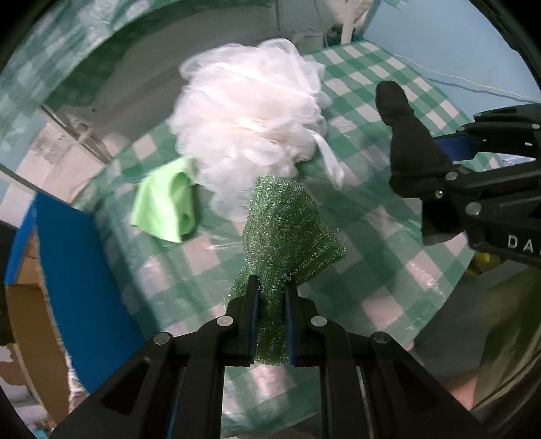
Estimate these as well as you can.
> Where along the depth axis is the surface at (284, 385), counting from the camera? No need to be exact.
151 millimeters.
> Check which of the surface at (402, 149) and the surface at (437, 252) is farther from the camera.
The surface at (437, 252).
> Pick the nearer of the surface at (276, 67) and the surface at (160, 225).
The surface at (276, 67).
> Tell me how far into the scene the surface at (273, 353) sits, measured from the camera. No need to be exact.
105 millimeters.
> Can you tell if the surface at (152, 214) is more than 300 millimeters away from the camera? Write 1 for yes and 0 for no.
0
